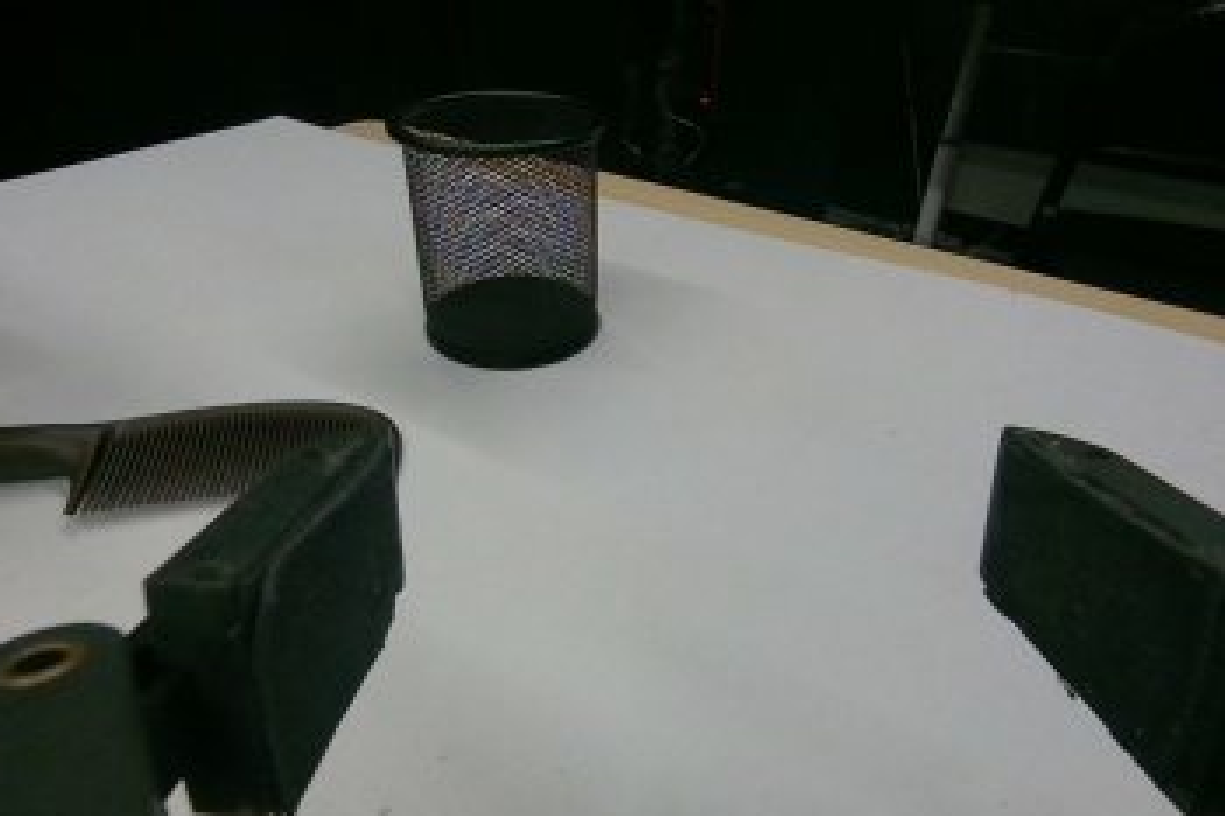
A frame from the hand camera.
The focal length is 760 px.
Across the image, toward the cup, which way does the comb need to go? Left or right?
Right.

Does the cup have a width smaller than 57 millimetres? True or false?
False.

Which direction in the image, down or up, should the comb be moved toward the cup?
Up.

